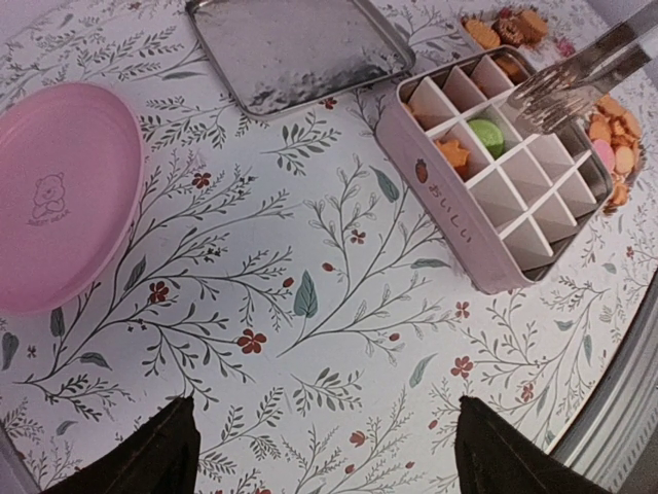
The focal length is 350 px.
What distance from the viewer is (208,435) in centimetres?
21.1

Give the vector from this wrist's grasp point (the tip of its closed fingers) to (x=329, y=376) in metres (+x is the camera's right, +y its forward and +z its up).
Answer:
(0.002, 0.141, -0.042)

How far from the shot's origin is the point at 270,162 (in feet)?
0.877

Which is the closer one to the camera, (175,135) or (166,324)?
(166,324)

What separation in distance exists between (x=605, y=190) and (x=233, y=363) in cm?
37.3

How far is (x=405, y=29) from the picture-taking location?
33.4 centimetres

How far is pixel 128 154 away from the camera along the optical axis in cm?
23.7

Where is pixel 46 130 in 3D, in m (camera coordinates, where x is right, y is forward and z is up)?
(-0.249, 0.233, 0.100)

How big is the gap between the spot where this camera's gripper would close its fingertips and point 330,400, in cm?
15.0

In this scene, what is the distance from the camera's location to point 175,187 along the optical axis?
0.820 ft

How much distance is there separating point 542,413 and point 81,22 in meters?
0.623

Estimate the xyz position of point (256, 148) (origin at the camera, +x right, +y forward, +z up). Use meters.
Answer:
(-0.055, 0.268, 0.074)

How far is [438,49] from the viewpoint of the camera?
333mm

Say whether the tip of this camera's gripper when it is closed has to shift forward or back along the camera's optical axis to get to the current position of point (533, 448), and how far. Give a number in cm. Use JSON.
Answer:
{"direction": "back", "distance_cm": 3.3}

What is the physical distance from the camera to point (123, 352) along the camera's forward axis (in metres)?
0.214

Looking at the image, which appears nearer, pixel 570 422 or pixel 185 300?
pixel 185 300

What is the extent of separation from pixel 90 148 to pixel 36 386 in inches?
7.78

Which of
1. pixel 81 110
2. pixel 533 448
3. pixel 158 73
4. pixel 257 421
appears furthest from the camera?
pixel 158 73

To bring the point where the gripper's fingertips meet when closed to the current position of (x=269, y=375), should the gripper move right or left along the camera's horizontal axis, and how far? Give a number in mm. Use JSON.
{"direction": "left", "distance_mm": 39}

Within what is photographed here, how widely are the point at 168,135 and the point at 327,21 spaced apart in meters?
0.200

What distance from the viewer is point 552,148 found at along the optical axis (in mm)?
271

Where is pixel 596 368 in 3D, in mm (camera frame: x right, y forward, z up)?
(280, 272, -131)

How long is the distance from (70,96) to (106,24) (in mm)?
119

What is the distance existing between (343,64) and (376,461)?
0.339 m

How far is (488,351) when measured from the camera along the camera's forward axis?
258 mm

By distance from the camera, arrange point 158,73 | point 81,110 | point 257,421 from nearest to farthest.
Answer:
point 257,421 < point 81,110 < point 158,73
